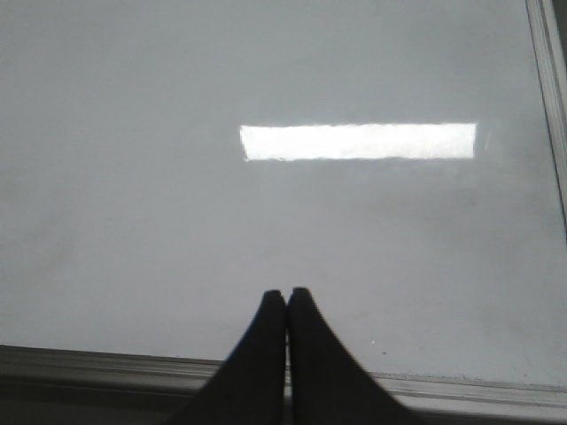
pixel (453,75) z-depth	323 mm.
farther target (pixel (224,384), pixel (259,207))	Pixel (259,207).
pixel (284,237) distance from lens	292 mm.
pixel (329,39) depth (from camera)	344 mm.
